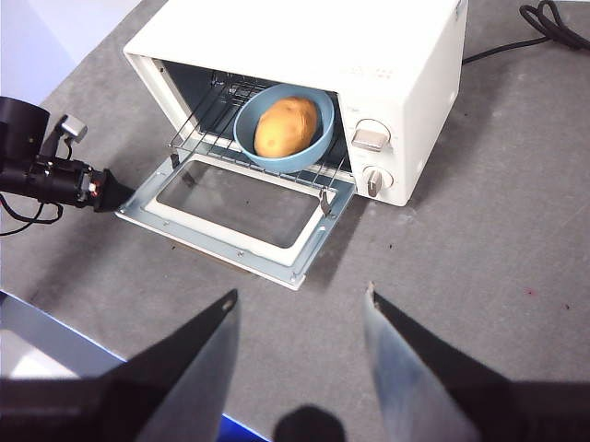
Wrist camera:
Distance of point (x=235, y=250) from the lens? roughly 51.2 cm
camera to point (x=205, y=176) distance pls roughly 65.3 cm
How far is point (x=376, y=114) from where the picture was taken? roughly 39.9 cm
Estimate the camera's range to point (x=138, y=58). roughly 51.0 cm
distance from camera to point (x=374, y=257)? roughly 51.8 cm
